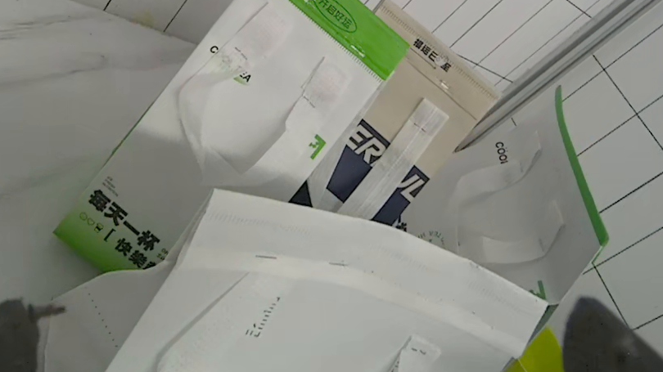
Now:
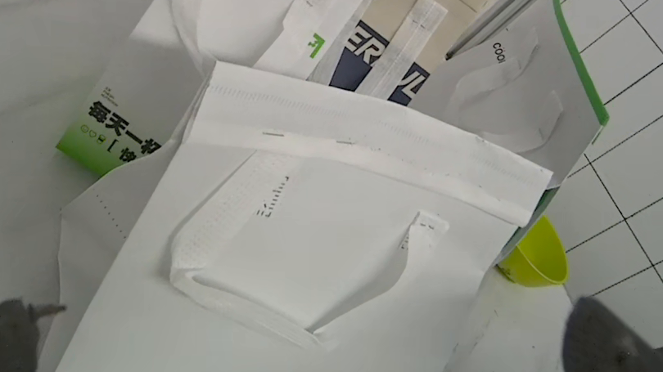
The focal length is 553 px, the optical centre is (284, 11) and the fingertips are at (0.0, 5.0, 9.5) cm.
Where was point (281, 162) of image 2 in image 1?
[273, 284]
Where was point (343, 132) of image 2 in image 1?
[336, 254]
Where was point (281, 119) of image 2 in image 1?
[276, 243]
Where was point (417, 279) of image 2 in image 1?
out of view
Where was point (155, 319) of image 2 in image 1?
out of view
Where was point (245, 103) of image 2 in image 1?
[240, 228]
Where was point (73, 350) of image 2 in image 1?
out of view
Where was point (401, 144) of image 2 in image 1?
[395, 267]
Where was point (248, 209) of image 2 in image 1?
[237, 330]
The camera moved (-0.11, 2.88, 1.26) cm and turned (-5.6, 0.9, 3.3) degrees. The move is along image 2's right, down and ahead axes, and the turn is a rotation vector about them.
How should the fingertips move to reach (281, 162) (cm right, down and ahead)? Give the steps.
In image 1: (273, 284)
Lens distortion: small, but non-square pixels can throw off triangulation
Depth by eye ≈ 25.9 cm
Right of the camera ≈ -0.1 cm
Down from the camera ≈ 6.6 cm
Offset = (right, down, depth) - fingertips = (-0.1, 6.6, 25.9) - (0.0, 5.0, 9.5) = (-0.1, 1.6, 16.4) cm
Is that point where the fingertips would close? no
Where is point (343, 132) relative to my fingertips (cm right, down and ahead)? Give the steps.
In image 1: (336, 254)
Lens distortion: small, but non-square pixels can throw off triangulation
Depth by eye ≈ 26.5 cm
Right of the camera ≈ 2.8 cm
Down from the camera ≈ 5.4 cm
Offset = (right, down, depth) - fingertips = (2.8, 5.4, 26.5) - (0.0, 5.0, 9.5) = (2.8, 0.4, 17.0) cm
Is that point where the fingertips would close? no
